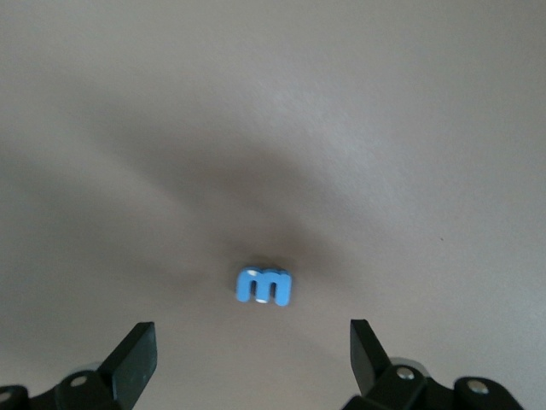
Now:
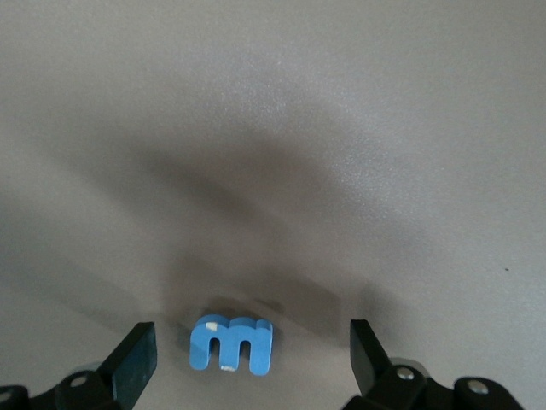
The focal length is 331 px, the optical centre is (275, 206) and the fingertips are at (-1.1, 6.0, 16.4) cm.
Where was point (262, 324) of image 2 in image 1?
[284, 272]
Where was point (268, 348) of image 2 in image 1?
[288, 287]
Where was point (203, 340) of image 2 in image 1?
[245, 282]
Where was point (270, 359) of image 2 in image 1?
[289, 295]
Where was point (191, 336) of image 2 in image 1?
[237, 278]
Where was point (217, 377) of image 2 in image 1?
[254, 307]
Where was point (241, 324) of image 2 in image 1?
[271, 271]
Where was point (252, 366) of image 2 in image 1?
[277, 300]
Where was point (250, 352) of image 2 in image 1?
[275, 290]
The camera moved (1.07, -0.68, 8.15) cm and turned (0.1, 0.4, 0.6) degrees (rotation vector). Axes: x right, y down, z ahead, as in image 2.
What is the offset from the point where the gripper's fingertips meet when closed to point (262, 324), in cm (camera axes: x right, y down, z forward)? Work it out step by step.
In image 1: (284, 272)
Lens distortion: small
Corrected for the turn = (284, 272) rotated by (-0.1, -0.4, -0.6) degrees = (282, 273)
Shift in y = 273 − 324 = -51 px
Pixels from centre = 273 − 206 = 67 px
Depth = (focal length × move down − pixels from centre × move ahead) / shift = (331 × (-0.68) − 67 × 8.15) / (-51) = (-225.08 − 546.05) / (-51) = -771.13 / (-51) = 15.1 cm
Right of the camera = (x − centre x) × depth / focal length = (262 − 275) × 15.1 / 331 = -0.6 cm
Down from the camera = (y − centre y) × depth / focal length = (324 − 206) × 15.1 / 331 = 5.4 cm
From the fingertips = (right, down, depth) − fingertips = (-0.6, 5.4, 15.1) − (-1.1, 6.0, 16.4) = (0.5, -0.6, -1.3) cm
Between the fingers? yes
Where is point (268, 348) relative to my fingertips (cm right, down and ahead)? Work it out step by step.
In image 1: (288, 287)
Lens distortion: small
Corrected for the turn = (288, 287) rotated by (-0.1, -0.4, -0.6) degrees = (287, 287)
Shift in y = 287 − 348 = -61 px
Pixels from centre = 287 − 206 = 81 px
Depth = (focal length × move down − pixels from centre × move ahead) / shift = (331 × (-0.68) − 81 × 8.15) / (-61) = (-225.08 − 660.15) / (-61) = -885.23 / (-61) = 14.5 cm
Right of the camera = (x − centre x) × depth / focal length = (268 − 275) × 14.5 / 331 = -0.3 cm
Down from the camera = (y − centre y) × depth / focal length = (348 − 206) × 14.5 / 331 = 6.2 cm
From the fingertips = (right, down, depth) − fingertips = (-0.3, 6.2, 14.5) − (-1.1, 6.0, 16.4) = (0.8, 0.2, -1.9) cm
Between the fingers? yes
